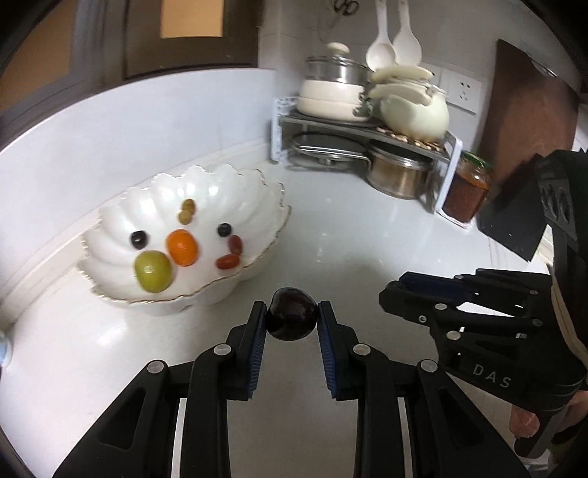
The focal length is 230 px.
How much greater is the camera distance to the white scalloped bowl at (235,187) than to the surface at (443,354)?
1: 57.1 cm 2: 26.4 cm 3: 123.3 cm 4: 266.5 cm

2

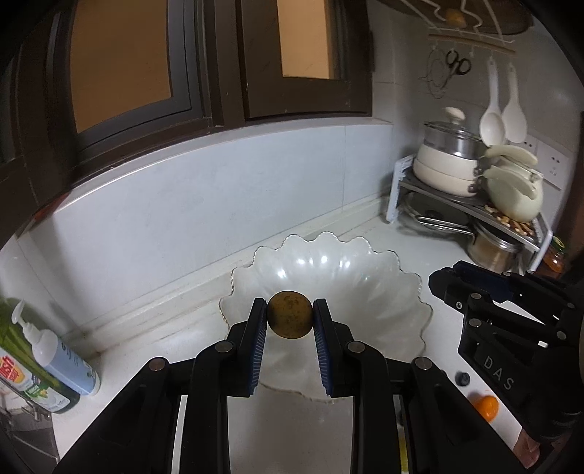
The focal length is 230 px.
How much greater is the camera distance to the white countertop at (131,358) than to the round brown speckled fruit at (290,319)?
1: 27.5 cm 2: 9.2 cm 3: 15.9 cm

3

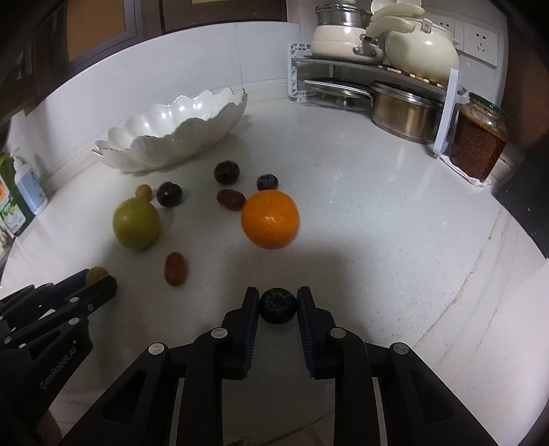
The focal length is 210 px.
How much greater is the camera distance to the surface at (351,196) than to the dark blueberry at (278,306)?
1: 18.2 cm 2: 4.6 cm 3: 9.2 cm

3

